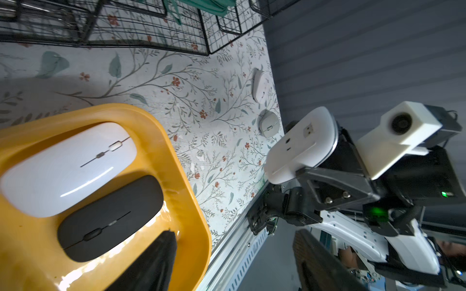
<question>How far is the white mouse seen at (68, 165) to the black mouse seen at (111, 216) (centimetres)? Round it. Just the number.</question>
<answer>7</answer>
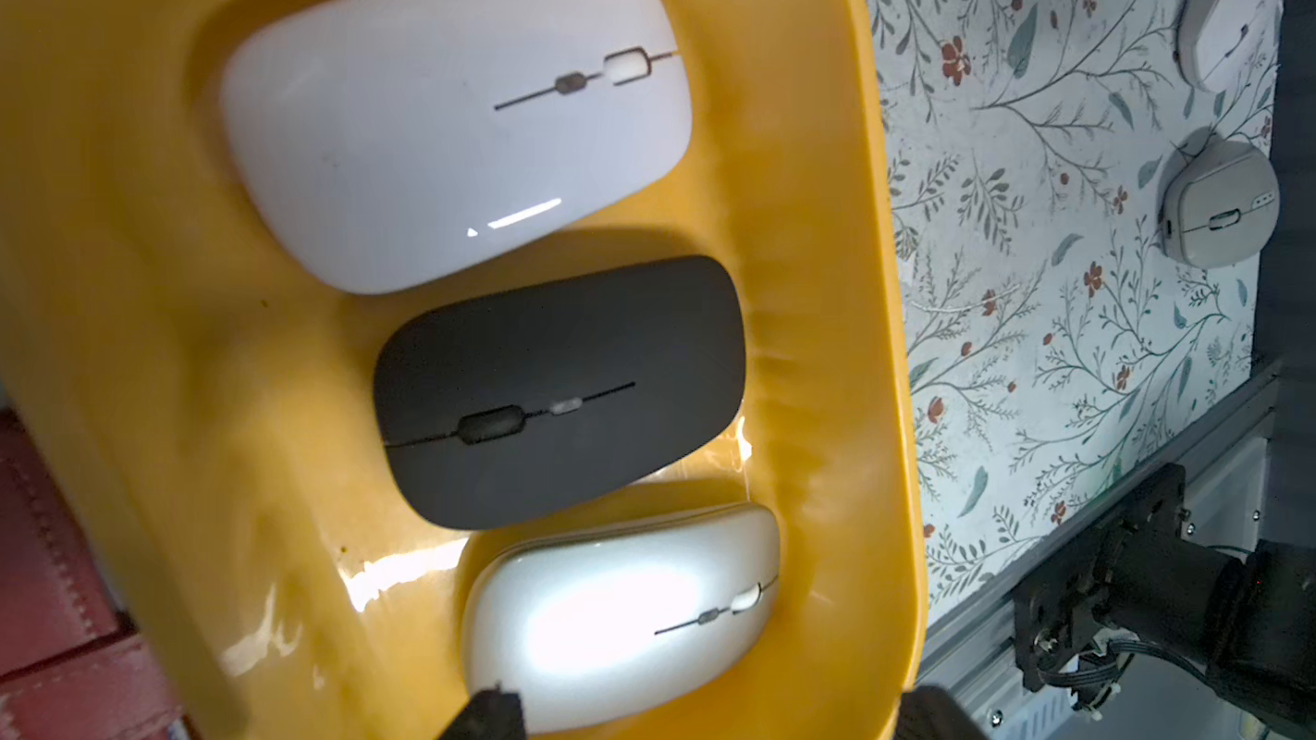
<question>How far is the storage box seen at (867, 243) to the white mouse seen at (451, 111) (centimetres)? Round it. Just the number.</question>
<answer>10</answer>
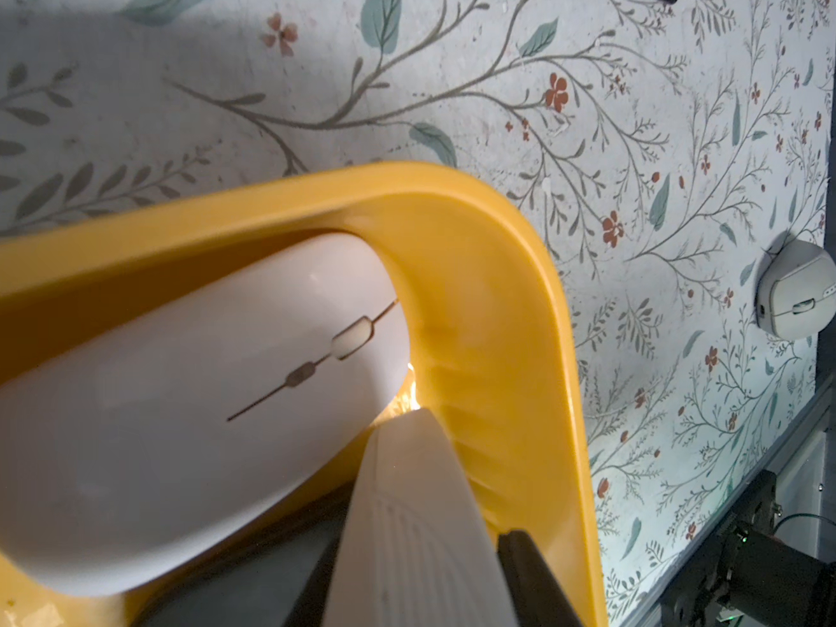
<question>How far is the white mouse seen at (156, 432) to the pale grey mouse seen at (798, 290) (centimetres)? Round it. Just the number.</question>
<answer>43</answer>
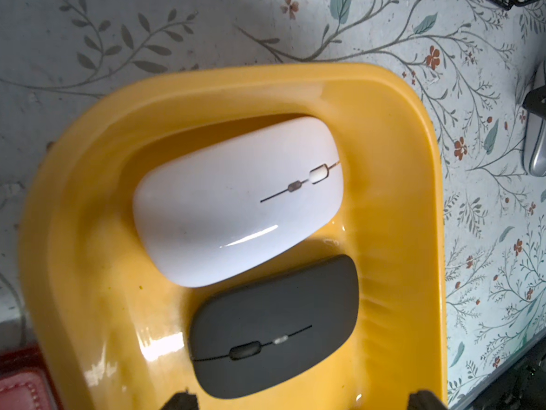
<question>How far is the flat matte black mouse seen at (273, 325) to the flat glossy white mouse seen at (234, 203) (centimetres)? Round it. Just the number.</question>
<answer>6</answer>
